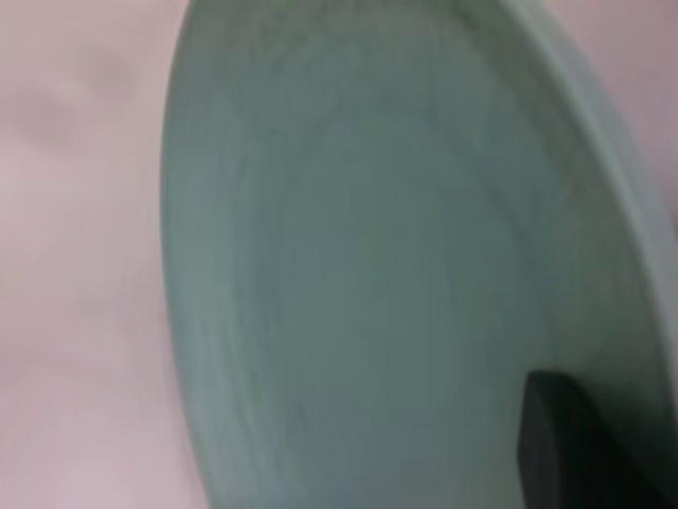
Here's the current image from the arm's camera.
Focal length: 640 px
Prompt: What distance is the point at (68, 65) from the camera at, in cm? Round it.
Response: 42cm

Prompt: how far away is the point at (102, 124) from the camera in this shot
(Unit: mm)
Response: 412mm

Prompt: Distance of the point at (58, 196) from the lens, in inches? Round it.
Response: 15in

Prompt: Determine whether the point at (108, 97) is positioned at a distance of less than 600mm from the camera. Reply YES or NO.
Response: YES

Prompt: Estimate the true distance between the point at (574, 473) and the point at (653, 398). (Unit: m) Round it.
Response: 0.03m

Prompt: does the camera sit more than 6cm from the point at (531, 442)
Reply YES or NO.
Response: YES

